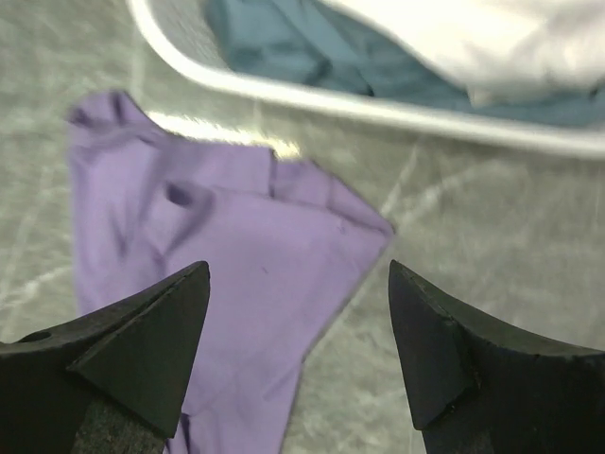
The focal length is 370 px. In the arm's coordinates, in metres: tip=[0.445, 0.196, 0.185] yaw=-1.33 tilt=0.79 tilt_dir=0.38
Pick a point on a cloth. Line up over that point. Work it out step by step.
Cloth: pixel (288, 240)
Spot straight below the gripper: (333, 229)
Gap right in the image ≈ -0.038 m
Gap up in the image ≈ -0.010 m
Image right, in the arm's axes = (cos(yaw), sin(yaw)) = (cos(-1.33), sin(-1.33)) = (0.238, -0.971)
Image up, in the arm's axes = (-sin(yaw), cos(yaw)) = (0.971, 0.238)
Move = gap right × image right + gap up × image up = -0.038 × (0.238, -0.971) + (-0.010) × (0.971, 0.238) = (-0.019, 0.035) m
Target = tip + move = (0.445, 0.196) + (-0.019, 0.035) = (0.426, 0.231) m
Distance to move = √((-0.019)² + 0.035²) = 0.040 m
Lined up before moving (within 0.02 m)? 0.040 ≥ 0.02, so no
